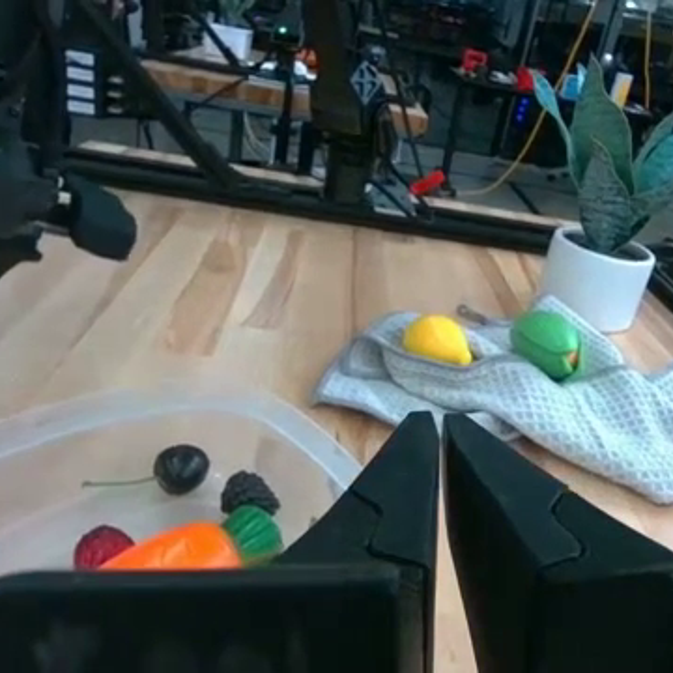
Input: If you stood in front of the camera looking at it, would the orange carrot be on your left?
Output: No.
Input: Seen from the camera, is the motion left or right when the hand shifts sideways from where the yellow lemon is to where the orange carrot is?
Output: Left.
